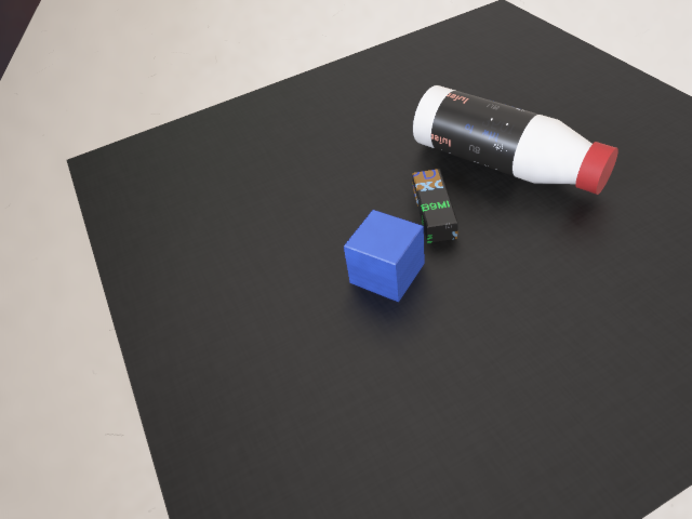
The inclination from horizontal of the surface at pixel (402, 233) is 0 degrees.
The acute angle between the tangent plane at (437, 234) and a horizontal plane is 90 degrees.
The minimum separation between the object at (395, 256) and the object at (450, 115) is 8.7 cm.
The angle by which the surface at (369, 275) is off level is 90 degrees.
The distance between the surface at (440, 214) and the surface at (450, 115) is 7.8 cm.
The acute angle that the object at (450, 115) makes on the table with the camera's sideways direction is 38 degrees.
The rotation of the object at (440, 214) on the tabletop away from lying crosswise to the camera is 85 degrees.
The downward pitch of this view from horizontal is 47 degrees.
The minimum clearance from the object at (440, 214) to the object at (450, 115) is 2.1 cm.
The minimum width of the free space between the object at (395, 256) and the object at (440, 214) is 1.6 cm.
